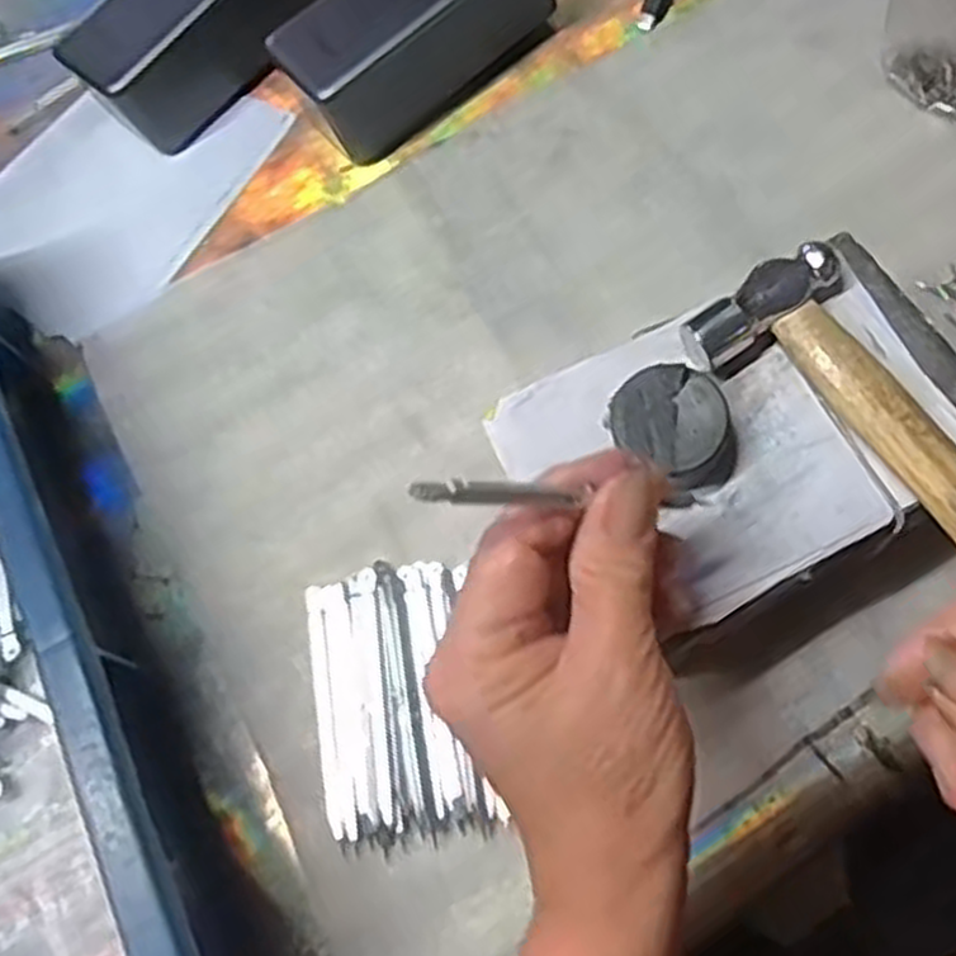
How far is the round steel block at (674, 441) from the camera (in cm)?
32.1
